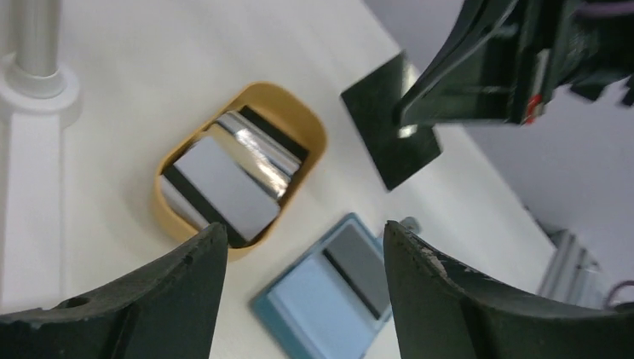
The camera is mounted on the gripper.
Operator: In this photo, does the tray at (170, 220) lie less than 600mm from the point the shot was taken from?
Robot: Yes
Operator: Quick one: depth of the spot at pixel (31, 140)? Report lengths in millimetres.
Robot: Around 257mm
Operator: Find which of the spot at pixel (527, 14) and the spot at pixel (348, 179) lies farther from the camera.
Robot: The spot at pixel (348, 179)
Operator: From where this photo was taken, how far away is the black square at (389, 136)? Report lengths in millimetres.
Robot: Around 259mm
Operator: In terms of distance from the camera, does the spot at pixel (279, 170) exceed the spot at pixel (161, 268)?
Robot: Yes
Operator: Which one is closer to the lens, the spot at pixel (283, 82) or the spot at pixel (144, 114), in this image?
Robot: The spot at pixel (144, 114)
Operator: Measure the straight-line distance from the tray at (170, 220) to the black square at (389, 136). Report lengths in millimetres.
Robot: Around 174mm
Operator: How far is the spot at pixel (31, 140) away from the spot at pixel (348, 179)? Report lengths in millimetres.
Robot: Around 299mm
